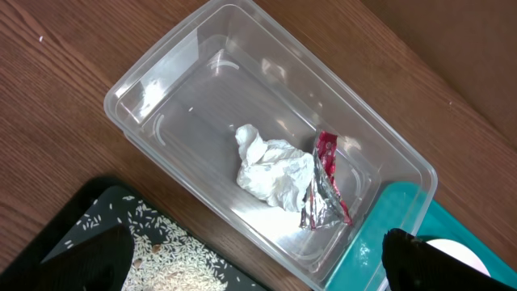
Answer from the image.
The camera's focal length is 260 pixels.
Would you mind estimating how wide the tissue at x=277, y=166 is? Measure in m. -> 0.091
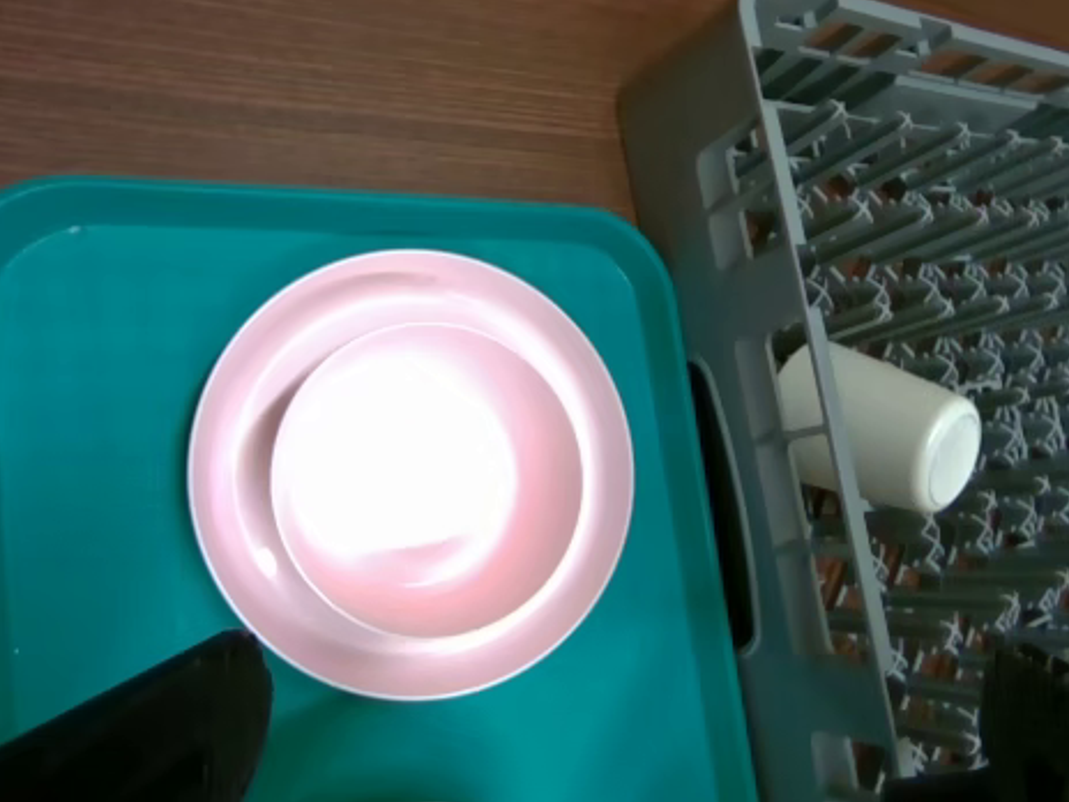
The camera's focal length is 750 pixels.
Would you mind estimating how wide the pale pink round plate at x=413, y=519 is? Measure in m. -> 0.183
